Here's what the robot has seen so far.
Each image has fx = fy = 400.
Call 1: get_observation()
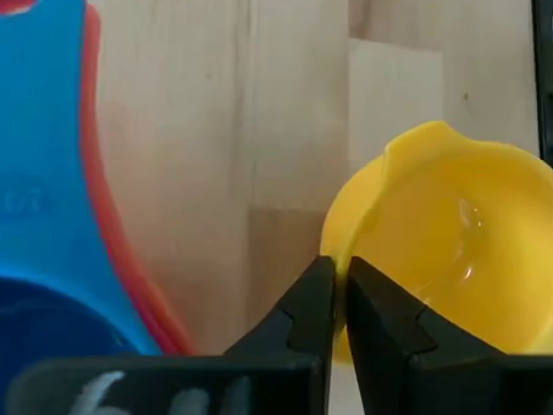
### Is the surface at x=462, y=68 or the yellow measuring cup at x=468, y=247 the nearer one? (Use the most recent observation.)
The yellow measuring cup at x=468, y=247 is in front.

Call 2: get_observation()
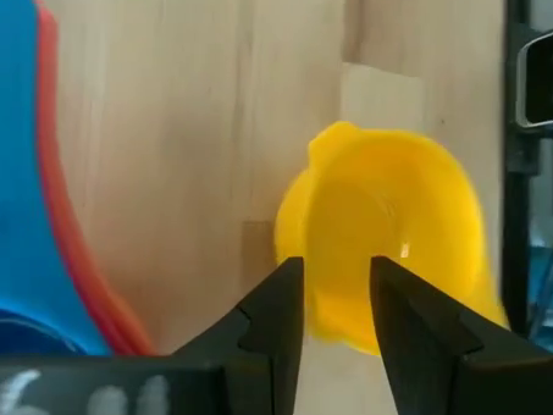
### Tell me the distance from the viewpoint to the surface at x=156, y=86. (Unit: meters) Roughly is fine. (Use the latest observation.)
Estimated at 0.14 meters.

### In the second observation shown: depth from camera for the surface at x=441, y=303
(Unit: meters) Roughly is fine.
The depth is 0.07 meters.

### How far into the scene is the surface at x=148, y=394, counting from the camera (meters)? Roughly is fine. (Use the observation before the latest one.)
I'd estimate 0.04 meters.

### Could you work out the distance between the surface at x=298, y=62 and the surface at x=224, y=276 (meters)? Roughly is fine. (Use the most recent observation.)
That's roughly 0.09 meters.

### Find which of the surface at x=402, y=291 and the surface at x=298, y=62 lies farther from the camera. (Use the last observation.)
The surface at x=298, y=62 is farther.

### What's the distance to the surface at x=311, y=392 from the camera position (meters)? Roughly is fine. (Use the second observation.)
Somewhere near 0.16 meters.

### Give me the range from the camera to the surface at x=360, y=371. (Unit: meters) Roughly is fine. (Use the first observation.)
Its depth is about 0.08 meters.

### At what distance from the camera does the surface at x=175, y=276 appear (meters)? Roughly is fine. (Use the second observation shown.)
0.14 meters.

